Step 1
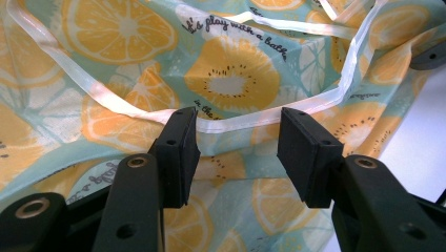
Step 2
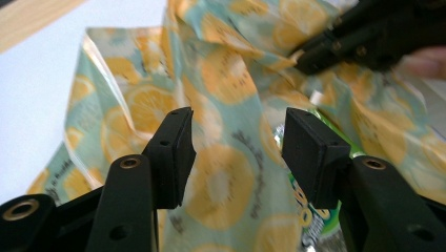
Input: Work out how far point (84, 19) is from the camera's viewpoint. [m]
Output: 0.259m from the camera.
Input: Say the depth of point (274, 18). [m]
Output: Depth: 0.172m.
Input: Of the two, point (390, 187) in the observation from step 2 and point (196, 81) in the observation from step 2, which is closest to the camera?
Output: I'd say point (390, 187) in the observation from step 2.
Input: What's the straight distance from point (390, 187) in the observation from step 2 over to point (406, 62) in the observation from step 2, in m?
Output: My estimate is 0.117m.
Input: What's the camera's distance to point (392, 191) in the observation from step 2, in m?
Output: Its depth is about 0.062m.
